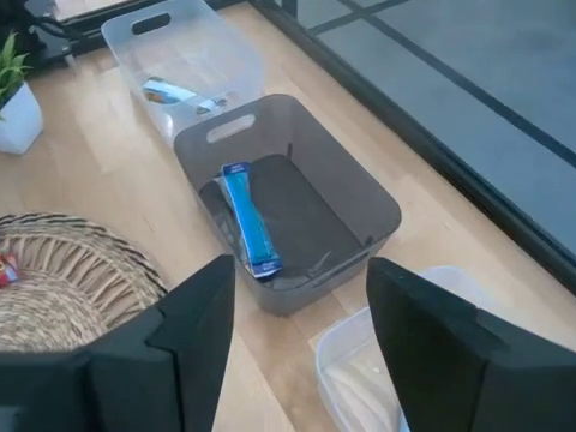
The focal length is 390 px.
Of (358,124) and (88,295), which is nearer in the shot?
(88,295)

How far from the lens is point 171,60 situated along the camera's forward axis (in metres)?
0.561

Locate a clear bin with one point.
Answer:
(367, 372)

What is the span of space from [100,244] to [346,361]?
10.43 inches

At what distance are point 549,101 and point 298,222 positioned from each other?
6.523 feet

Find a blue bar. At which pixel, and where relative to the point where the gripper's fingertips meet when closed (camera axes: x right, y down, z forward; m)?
[245,216], offset (-0.047, -0.018, 0.281)

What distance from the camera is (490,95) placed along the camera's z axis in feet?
6.256

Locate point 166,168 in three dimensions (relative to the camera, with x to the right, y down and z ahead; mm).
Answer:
(-145, -56, 452)

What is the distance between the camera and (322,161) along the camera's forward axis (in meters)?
0.408

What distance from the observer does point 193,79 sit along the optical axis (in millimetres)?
541

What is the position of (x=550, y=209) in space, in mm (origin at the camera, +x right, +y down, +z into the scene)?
(1003, -25, 1547)

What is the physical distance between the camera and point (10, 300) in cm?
34.6

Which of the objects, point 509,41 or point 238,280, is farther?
point 509,41

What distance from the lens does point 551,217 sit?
1.526 meters

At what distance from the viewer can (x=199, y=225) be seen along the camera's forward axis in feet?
1.347

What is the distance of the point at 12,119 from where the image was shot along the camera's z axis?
41.5 centimetres

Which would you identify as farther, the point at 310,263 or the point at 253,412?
the point at 310,263

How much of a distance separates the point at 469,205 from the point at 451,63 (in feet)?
6.224

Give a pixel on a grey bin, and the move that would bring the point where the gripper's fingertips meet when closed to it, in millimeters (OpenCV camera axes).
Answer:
[293,197], offset (2, -39, 325)

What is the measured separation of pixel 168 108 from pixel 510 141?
174.6 cm
